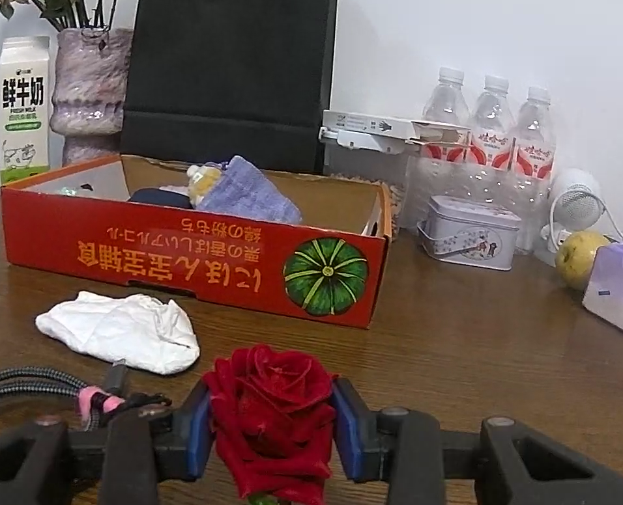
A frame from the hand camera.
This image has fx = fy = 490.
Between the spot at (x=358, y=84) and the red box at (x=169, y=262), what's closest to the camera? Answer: The red box at (x=169, y=262).
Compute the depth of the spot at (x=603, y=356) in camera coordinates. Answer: 34.9 cm.
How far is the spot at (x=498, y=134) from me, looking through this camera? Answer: 57.7 cm.
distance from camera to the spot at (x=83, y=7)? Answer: 53.0 cm.
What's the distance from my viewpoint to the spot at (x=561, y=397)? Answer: 28.4 cm.
